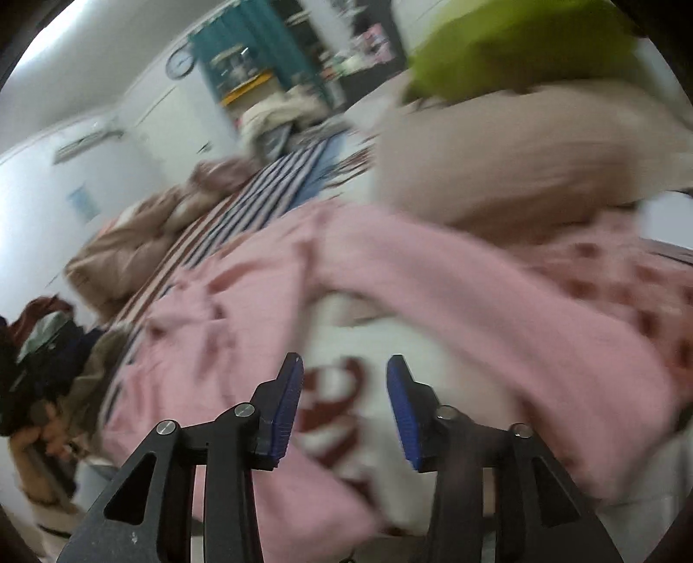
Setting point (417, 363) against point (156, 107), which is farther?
point (156, 107)

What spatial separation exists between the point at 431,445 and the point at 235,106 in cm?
327.9

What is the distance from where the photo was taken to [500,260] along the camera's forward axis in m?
0.130

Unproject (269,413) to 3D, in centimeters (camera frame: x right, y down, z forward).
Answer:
(-2.3, 3.9, 7.9)

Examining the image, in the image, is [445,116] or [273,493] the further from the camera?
[445,116]

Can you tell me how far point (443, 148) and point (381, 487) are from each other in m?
0.248

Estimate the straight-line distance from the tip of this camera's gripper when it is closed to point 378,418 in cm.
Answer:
4.7

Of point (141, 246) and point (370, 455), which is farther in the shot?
point (141, 246)

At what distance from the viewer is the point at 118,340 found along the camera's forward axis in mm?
433

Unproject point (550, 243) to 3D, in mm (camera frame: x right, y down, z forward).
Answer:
(163, -40, 156)

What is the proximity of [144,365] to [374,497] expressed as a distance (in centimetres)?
35.9

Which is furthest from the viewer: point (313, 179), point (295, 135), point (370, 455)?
point (295, 135)

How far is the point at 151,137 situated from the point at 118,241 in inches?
122.43

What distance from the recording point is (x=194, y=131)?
2.537 meters

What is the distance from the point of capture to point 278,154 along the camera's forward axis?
1729 millimetres

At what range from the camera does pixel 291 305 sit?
24.0 centimetres

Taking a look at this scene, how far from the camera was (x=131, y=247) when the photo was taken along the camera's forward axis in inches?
31.32

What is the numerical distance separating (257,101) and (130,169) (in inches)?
73.49

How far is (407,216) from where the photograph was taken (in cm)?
19.7

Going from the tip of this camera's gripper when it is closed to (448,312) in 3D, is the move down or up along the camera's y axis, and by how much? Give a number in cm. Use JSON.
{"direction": "up", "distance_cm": 2.6}

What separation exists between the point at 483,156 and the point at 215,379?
1.009 feet

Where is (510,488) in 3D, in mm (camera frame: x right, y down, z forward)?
(46, 52, 46)

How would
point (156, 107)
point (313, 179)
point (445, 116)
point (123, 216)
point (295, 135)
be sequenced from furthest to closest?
1. point (156, 107)
2. point (295, 135)
3. point (123, 216)
4. point (313, 179)
5. point (445, 116)

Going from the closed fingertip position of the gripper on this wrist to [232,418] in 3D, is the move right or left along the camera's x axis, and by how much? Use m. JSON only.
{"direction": "left", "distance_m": 0.035}

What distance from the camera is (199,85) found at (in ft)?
6.983

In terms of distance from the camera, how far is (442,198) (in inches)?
7.05

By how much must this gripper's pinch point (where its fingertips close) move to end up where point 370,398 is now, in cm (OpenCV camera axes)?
(1.8, 2.9, 2.9)
